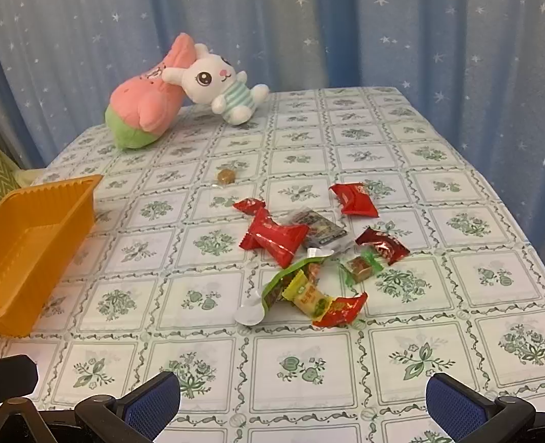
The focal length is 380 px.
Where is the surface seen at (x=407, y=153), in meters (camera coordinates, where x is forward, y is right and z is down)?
(0.567, 0.208, -0.112)

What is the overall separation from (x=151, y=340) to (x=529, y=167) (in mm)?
971

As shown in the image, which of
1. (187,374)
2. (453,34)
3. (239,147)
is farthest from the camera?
(453,34)

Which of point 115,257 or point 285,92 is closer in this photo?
point 115,257

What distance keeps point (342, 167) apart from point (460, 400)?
1.571ft

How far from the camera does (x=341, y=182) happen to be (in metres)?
0.524

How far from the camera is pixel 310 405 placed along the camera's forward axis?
272 mm

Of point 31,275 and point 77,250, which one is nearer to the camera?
point 31,275

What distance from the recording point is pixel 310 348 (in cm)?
31.6

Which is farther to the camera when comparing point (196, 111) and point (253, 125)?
point (196, 111)

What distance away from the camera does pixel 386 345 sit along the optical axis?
0.305m

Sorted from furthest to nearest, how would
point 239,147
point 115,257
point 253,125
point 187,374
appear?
point 253,125 → point 239,147 → point 115,257 → point 187,374

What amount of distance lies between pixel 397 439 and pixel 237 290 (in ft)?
0.706

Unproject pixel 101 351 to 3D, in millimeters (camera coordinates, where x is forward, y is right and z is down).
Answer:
(343, -176, 124)

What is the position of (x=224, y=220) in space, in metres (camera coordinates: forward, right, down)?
(0.487, -0.061, -0.002)

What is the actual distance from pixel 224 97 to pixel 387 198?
1.265 ft

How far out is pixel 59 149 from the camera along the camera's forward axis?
1.370 metres

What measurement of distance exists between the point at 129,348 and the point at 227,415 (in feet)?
0.424

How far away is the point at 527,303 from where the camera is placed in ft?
1.019

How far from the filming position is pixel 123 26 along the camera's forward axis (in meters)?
0.964

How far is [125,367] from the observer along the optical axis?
0.325m

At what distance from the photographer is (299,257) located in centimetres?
41.2

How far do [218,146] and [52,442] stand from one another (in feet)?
2.077
